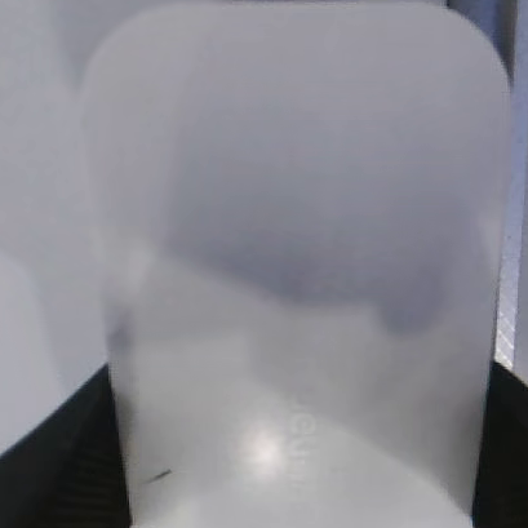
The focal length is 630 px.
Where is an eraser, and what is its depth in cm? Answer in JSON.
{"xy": [298, 276], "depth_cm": 10.2}
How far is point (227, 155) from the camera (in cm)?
9.7
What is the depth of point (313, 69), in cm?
9.4
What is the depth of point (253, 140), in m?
0.10
